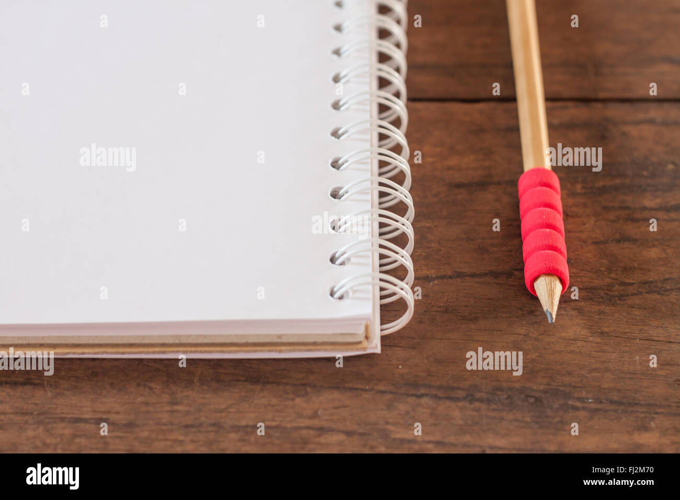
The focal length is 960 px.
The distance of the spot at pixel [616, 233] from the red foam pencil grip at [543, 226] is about 25 mm.
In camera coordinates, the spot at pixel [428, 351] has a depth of 237 mm.
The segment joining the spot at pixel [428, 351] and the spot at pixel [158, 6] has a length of 123 mm.
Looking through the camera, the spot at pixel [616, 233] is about 253 mm away.
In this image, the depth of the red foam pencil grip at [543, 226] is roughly 242 mm.
